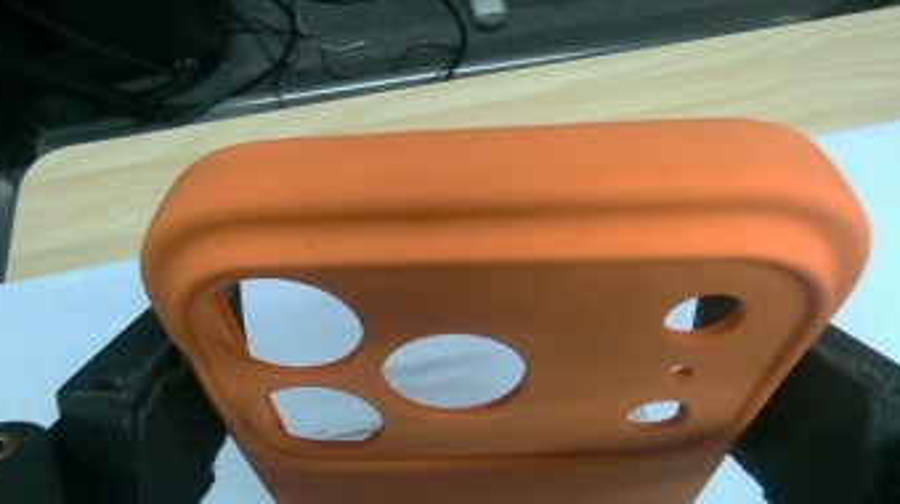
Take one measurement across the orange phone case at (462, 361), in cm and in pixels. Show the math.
Real span ≈ 6.8 cm
Edges: (197, 373), (807, 346)
Span in pixels = sqrt((807 - 197)^2 + (373 - 346)^2) = 611 px
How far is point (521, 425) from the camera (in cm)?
7.3
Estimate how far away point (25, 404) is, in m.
0.250
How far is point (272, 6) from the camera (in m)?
1.360
